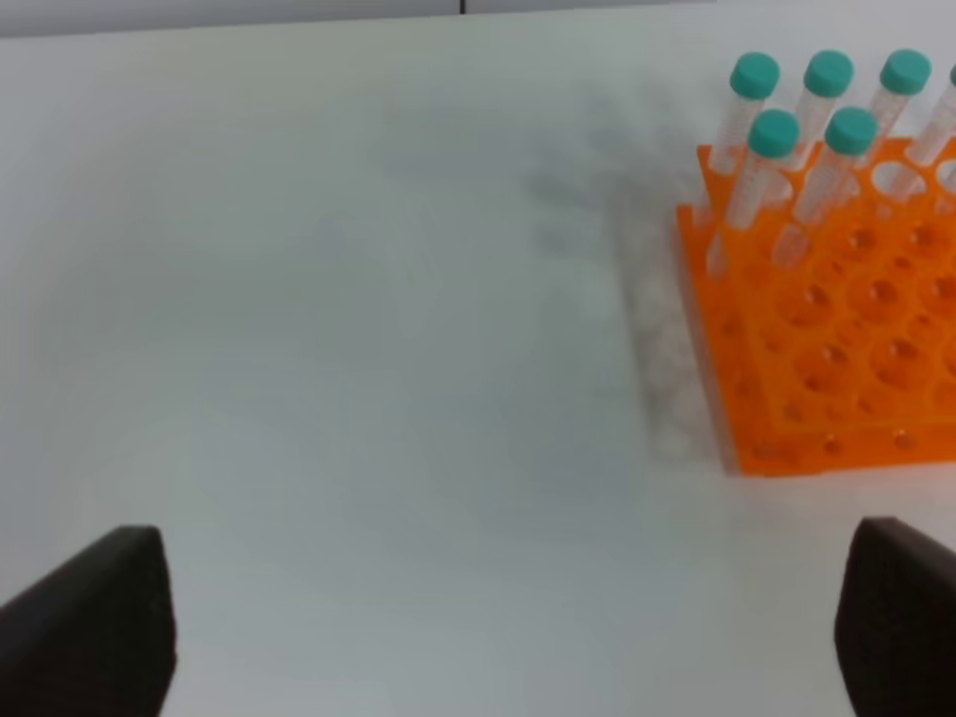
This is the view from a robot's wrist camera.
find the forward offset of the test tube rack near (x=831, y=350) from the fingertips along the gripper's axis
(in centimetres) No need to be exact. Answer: 29cm
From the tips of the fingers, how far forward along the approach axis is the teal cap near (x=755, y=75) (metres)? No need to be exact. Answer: 0.34m
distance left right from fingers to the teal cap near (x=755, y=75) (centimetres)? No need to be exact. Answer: right: 12cm
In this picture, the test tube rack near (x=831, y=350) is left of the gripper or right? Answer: right
